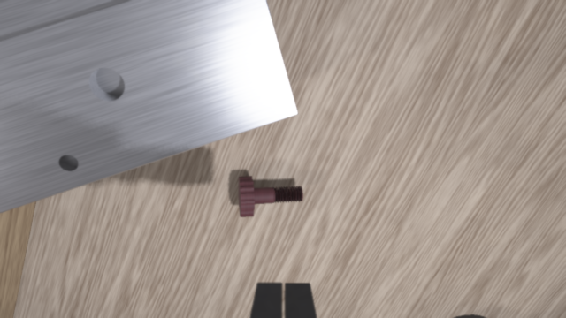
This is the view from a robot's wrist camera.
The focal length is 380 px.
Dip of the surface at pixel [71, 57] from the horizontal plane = 0 deg
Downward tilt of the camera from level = 65 deg
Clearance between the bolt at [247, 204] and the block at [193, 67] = 4 centimeters
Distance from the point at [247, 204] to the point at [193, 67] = 9 centimeters
